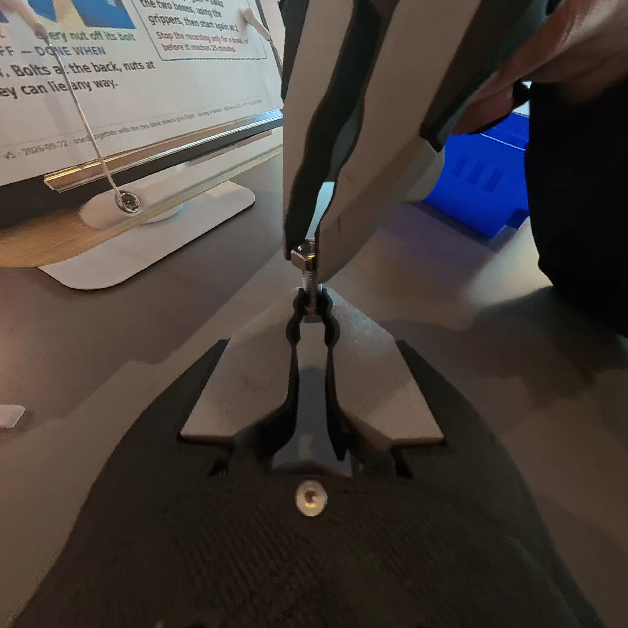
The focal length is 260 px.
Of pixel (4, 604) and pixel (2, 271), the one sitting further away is pixel (2, 271).
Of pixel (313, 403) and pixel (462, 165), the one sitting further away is pixel (462, 165).
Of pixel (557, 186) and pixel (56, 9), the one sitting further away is pixel (557, 186).
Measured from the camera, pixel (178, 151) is 17.6 centimeters away.
